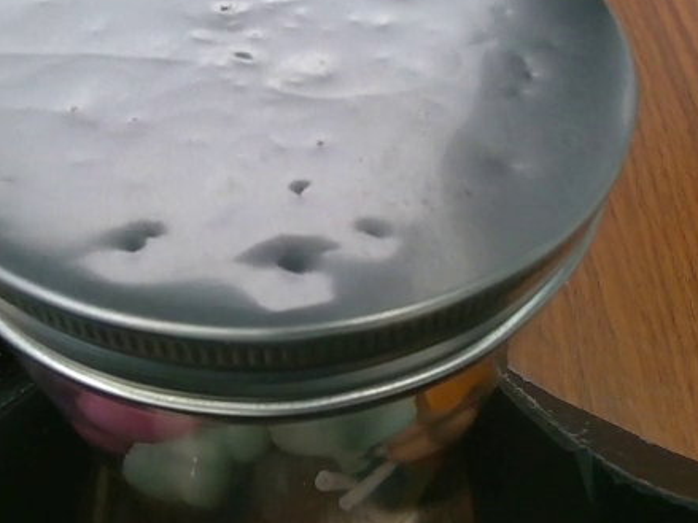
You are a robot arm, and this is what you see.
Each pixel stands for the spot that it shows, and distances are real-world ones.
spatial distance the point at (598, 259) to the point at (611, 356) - 31 mm
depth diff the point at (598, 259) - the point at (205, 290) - 131 mm
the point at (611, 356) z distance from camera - 163 mm
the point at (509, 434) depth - 93 mm
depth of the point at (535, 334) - 165 mm
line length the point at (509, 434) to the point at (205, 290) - 61 mm
